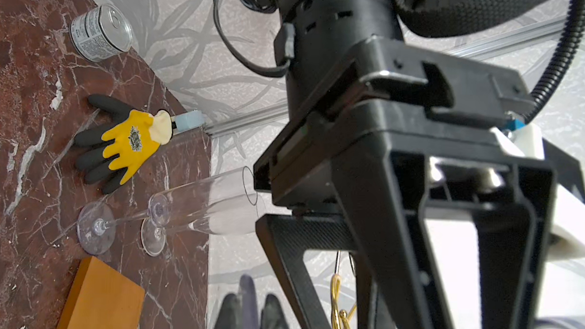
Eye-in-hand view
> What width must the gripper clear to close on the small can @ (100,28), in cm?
9.5
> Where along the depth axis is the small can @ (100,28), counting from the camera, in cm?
49.9
